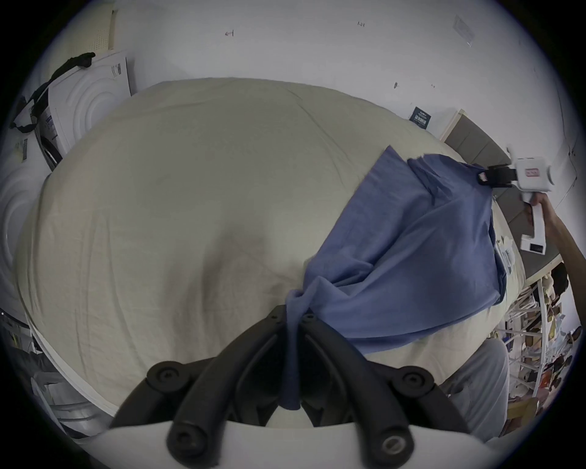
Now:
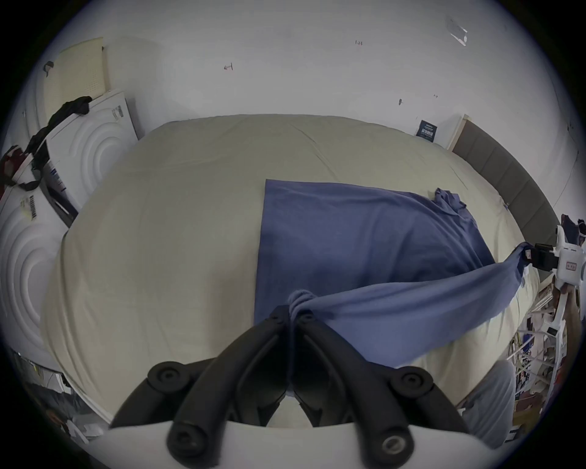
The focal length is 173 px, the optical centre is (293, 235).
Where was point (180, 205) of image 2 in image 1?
[157, 132]
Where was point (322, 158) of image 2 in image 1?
[305, 108]
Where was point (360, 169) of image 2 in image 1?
[342, 122]
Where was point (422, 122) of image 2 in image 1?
[416, 109]
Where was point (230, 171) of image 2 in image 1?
[212, 109]
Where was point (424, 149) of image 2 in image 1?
[414, 129]
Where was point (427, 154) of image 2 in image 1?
[415, 133]
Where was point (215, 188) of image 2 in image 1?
[194, 119]
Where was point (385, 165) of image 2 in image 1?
[368, 125]
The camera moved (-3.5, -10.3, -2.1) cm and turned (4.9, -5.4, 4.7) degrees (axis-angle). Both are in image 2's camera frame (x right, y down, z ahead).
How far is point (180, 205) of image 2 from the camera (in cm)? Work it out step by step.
In image 1: (157, 132)
Lens distortion: too large to triangulate
Depth ≈ 29.5 cm
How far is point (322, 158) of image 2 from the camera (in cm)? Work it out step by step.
In image 1: (305, 108)
Lens distortion: too large to triangulate
Depth ≈ 42.8 cm
